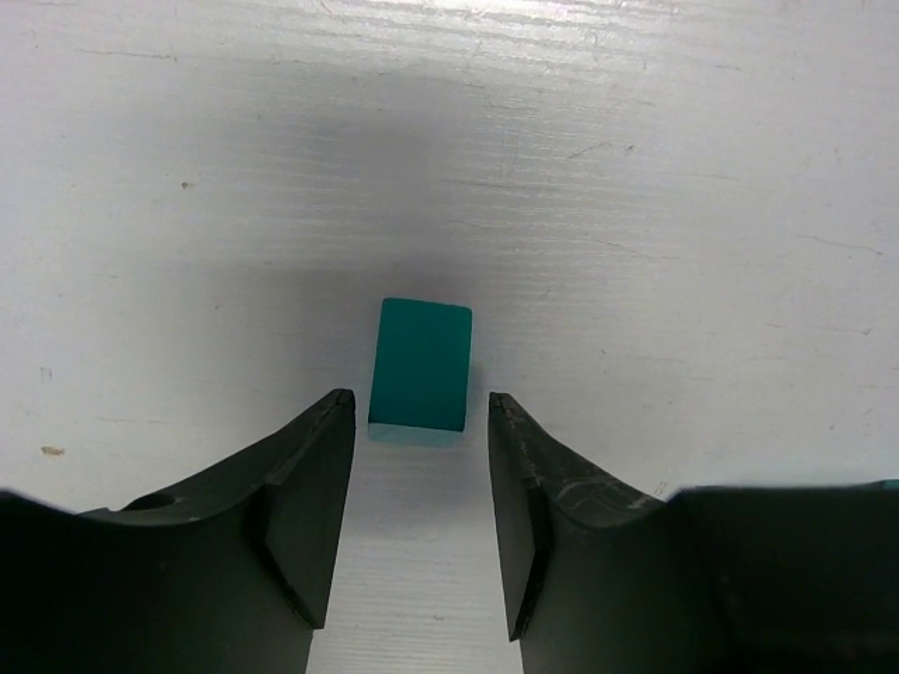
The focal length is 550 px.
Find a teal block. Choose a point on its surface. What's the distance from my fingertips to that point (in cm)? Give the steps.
Where the fingertips would meet: at (419, 404), depth ≈ 14.9 cm
Teal block: at (419, 386), depth ≈ 14.3 cm
Forward = object depth − fingertip depth = 14.3 − 14.9 = -0.6 cm
Right of the fingertips ≈ 0.0 cm
Down from the fingertips ≈ -0.5 cm
Straight-line distance = √(forward² + right² + down²) = √((-0.6)² + 0.0² + (-0.5)²) = 0.8 cm
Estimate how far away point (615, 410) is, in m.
0.172
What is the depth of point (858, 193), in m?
0.143
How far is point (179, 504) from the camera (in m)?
0.073
